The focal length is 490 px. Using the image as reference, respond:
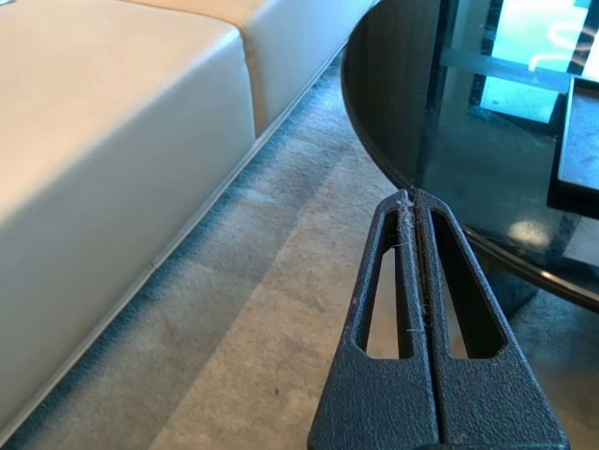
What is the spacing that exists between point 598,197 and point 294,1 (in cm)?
79.8

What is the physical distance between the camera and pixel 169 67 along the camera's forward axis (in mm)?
815

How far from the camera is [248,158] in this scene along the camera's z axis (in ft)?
3.66

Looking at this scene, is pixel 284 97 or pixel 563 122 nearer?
pixel 563 122

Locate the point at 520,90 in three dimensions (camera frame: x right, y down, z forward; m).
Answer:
(0.318, -0.195, 0.684)

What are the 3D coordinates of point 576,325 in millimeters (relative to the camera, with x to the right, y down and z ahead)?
(532, 194, 885)

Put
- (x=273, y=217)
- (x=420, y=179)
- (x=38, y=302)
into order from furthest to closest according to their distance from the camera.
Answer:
1. (x=273, y=217)
2. (x=38, y=302)
3. (x=420, y=179)

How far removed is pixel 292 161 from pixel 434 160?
2.386 feet

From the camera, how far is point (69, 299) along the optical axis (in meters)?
0.73

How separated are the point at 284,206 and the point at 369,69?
0.50m

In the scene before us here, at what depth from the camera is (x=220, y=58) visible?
0.91 metres

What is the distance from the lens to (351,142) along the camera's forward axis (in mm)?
1323

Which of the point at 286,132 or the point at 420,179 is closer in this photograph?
the point at 420,179

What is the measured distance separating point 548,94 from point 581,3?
1.201 ft

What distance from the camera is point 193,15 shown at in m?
0.95

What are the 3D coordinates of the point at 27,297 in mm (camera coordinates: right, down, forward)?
(-332, 90, 658)

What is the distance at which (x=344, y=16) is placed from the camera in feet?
4.50

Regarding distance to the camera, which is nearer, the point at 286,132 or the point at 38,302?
the point at 38,302

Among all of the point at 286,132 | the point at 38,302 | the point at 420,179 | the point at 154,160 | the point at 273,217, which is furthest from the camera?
the point at 286,132

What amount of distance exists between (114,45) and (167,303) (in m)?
0.47

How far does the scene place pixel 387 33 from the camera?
81.2 centimetres

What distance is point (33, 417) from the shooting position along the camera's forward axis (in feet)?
2.84

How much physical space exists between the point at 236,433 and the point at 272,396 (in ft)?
0.26
